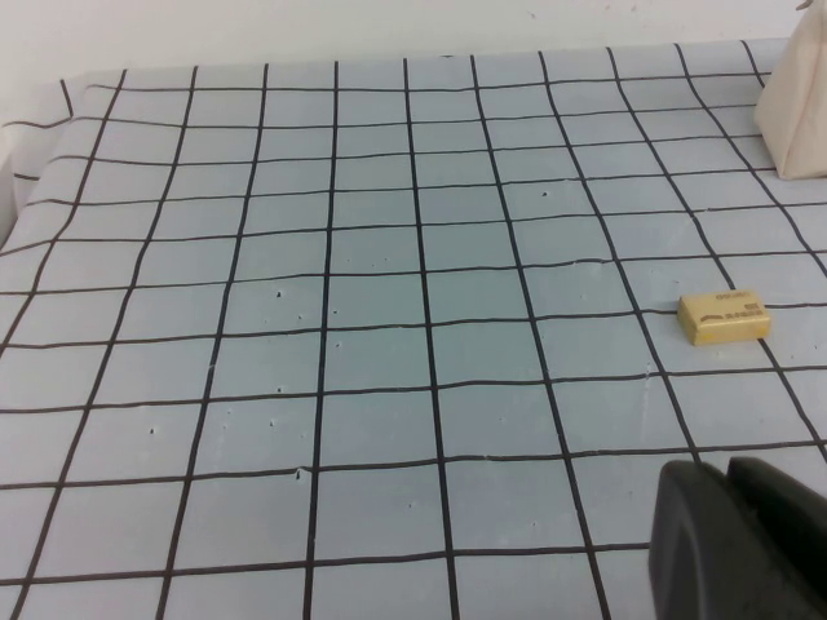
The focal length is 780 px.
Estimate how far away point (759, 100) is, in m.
0.515
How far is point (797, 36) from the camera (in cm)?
42.3
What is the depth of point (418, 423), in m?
0.318
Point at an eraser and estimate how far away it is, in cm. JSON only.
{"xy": [730, 315], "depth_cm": 34.2}
